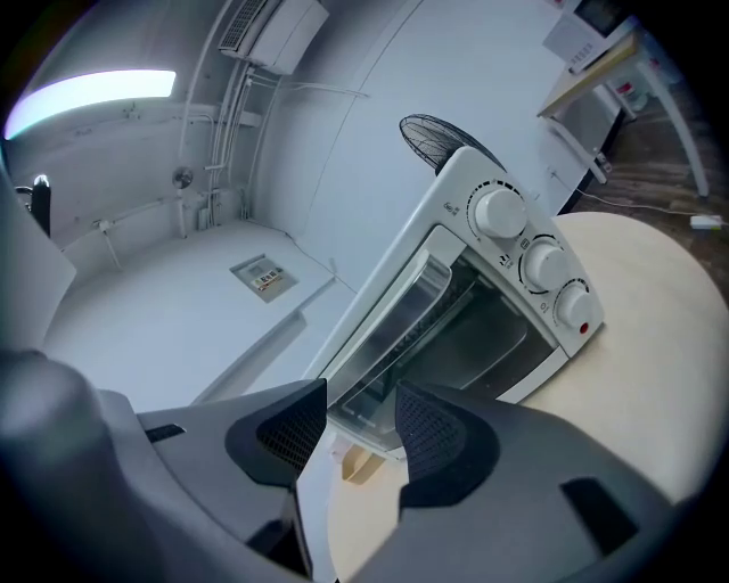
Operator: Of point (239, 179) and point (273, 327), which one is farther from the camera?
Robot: point (239, 179)
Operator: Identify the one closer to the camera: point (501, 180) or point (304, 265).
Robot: point (501, 180)
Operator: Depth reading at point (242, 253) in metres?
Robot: 1.54
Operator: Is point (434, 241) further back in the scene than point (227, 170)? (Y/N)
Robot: N
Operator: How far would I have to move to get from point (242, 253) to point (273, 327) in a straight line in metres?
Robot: 0.95
